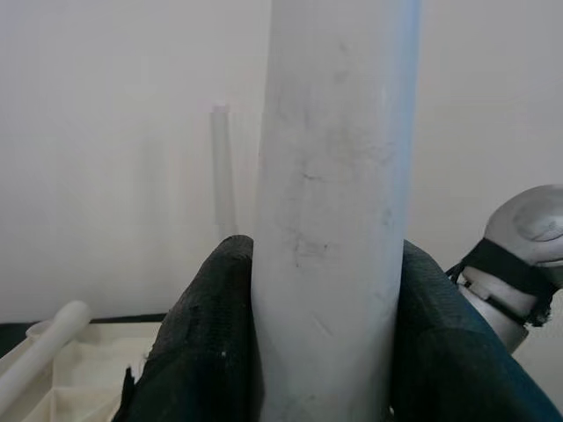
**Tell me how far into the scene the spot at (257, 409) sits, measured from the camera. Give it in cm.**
6.7 cm or so.

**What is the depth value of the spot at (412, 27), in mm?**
Maybe 61 mm.

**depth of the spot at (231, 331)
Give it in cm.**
Somewhere near 6.0 cm.

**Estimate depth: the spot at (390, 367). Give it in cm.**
Around 6.7 cm.

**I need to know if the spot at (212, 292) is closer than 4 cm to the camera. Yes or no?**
No

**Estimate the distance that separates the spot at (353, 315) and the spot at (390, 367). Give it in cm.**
About 1.5 cm, straight-line.

